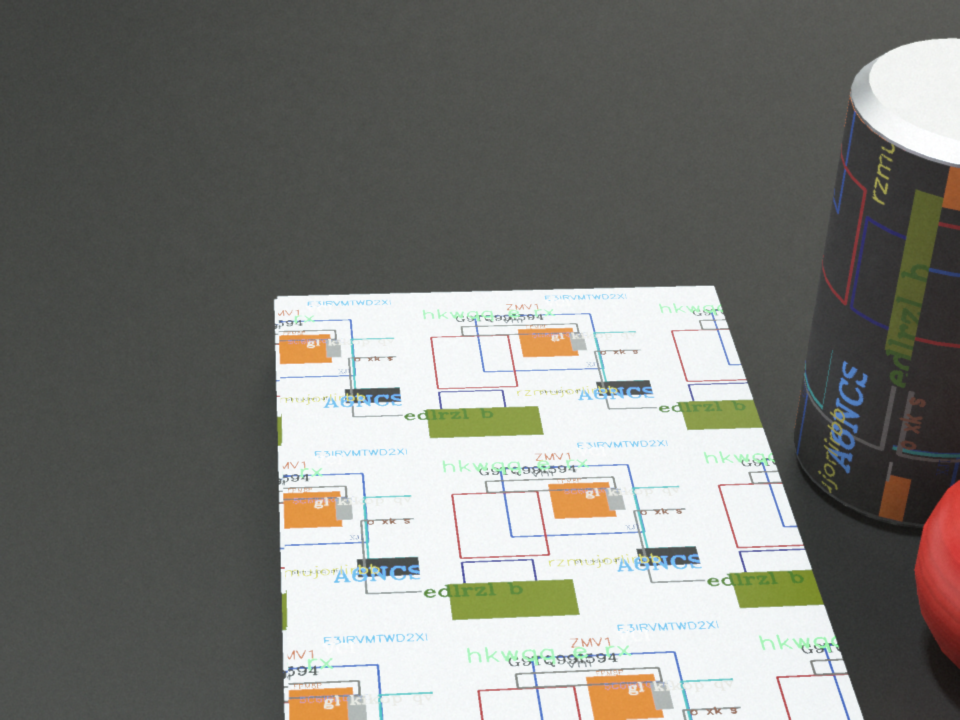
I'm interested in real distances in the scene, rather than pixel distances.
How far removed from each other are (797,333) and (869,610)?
12.7 centimetres

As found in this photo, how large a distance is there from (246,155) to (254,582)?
0.735ft

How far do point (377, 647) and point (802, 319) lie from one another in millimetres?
217

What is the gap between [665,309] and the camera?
1.966 feet

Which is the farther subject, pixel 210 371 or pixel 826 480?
pixel 210 371

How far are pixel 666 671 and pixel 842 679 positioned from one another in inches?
1.67

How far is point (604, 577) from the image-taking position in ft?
1.643

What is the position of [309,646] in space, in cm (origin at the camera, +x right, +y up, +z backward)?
(-4.1, -6.9, -47.7)

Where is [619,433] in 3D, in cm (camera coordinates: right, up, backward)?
(3.9, -2.0, -54.9)

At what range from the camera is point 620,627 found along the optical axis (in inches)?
19.15

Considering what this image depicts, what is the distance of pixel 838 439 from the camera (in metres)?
0.543

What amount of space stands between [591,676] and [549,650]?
13 millimetres

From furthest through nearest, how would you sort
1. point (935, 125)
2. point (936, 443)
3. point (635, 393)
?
point (635, 393)
point (936, 443)
point (935, 125)

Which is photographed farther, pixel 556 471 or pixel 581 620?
pixel 556 471

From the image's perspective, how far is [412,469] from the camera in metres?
0.533

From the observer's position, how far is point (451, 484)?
52.8 centimetres

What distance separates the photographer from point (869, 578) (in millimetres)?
533

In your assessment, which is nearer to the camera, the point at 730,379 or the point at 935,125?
the point at 935,125

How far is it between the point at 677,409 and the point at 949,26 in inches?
12.63

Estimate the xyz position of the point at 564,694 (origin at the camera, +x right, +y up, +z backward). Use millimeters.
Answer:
(20, -79, -467)

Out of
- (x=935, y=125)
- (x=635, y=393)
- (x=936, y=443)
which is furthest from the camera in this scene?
(x=635, y=393)

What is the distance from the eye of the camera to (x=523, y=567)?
0.503 meters

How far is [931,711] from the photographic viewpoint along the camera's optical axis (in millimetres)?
494
